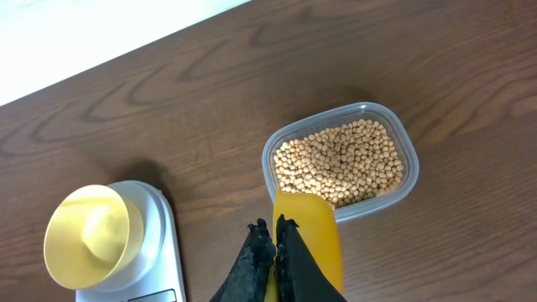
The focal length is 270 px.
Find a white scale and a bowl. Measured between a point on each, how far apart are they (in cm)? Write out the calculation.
White scale: pixel (148, 282), depth ~ 35.1 cm
Bowl: pixel (94, 234), depth ~ 36.8 cm
Offset across the image ~ 9.9 cm
Depth offset = 36.8 - 35.1 = 1.7 cm
Straight-line distance = sqrt(offset across the image**2 + depth offset**2) = sqrt(9.9**2 + 1.7**2) = 10.0 cm
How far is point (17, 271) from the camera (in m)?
0.422
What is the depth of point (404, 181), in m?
0.282
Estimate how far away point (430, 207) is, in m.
0.327
